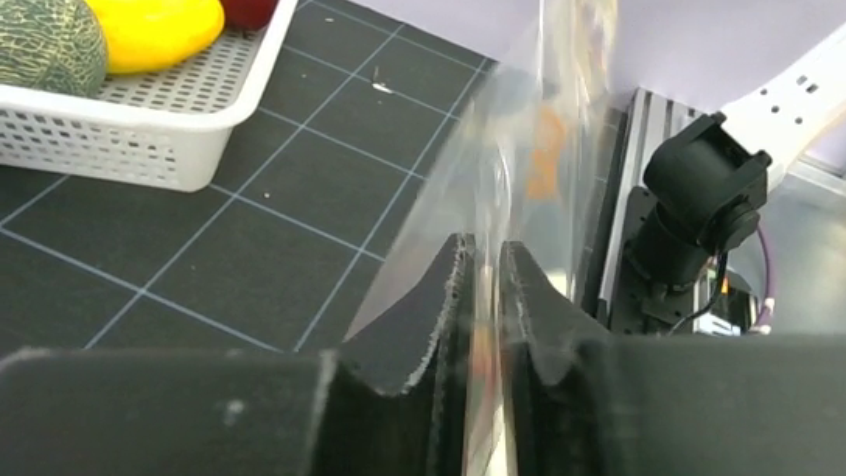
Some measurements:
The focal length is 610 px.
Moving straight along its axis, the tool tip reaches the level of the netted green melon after 23.6 cm.
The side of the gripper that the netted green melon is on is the left.
